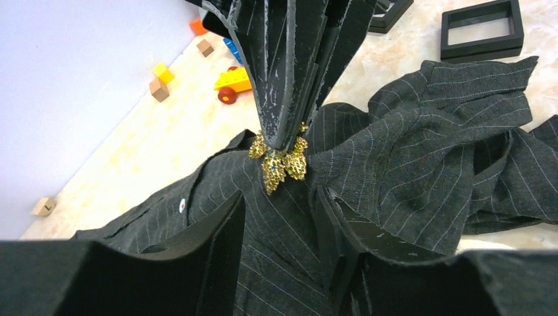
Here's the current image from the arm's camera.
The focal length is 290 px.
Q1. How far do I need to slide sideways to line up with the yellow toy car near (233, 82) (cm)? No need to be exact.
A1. Left 8 cm.

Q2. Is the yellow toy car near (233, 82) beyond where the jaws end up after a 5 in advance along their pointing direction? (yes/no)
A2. Yes.

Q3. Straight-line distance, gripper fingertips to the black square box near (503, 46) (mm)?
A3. Roughly 283 mm.

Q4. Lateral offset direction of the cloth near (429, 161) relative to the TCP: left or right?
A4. Right.

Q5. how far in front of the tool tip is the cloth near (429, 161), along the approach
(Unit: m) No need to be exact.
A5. Roughly 0.04 m.

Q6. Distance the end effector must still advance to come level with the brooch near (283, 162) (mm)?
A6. Roughly 7 mm.

